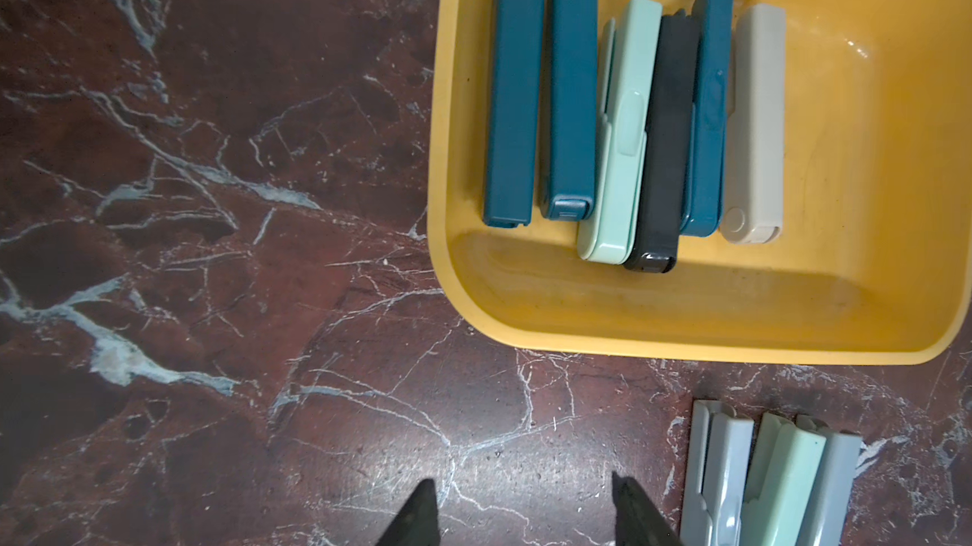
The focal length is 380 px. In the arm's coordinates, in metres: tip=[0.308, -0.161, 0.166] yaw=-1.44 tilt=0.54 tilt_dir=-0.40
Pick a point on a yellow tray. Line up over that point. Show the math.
Yellow tray: at (856, 290)
Spot straight below the gripper: (457, 361)
Gap right in the picture ≈ 0.315 m
Gap up in the picture ≈ 0.039 m
Picture right, in the arm's axes = (cos(yaw), sin(yaw)) = (cos(-1.44), sin(-1.44)) = (0.130, -0.991)
Picture up, in the arm's axes = (-sin(yaw), cos(yaw)) = (0.991, 0.130)
Move = gap right × picture right + gap up × picture up = 0.315 × (0.130, -0.991) + 0.039 × (0.991, 0.130) = (0.080, -0.307) m
Goal = tip + move = (0.308, -0.161) + (0.080, -0.307) = (0.388, -0.468) m
Length of the move = √(0.080² + (-0.307)²) = 0.317 m
Lined up before moving (within 0.02 m)? 0.317 ≥ 0.02, so no
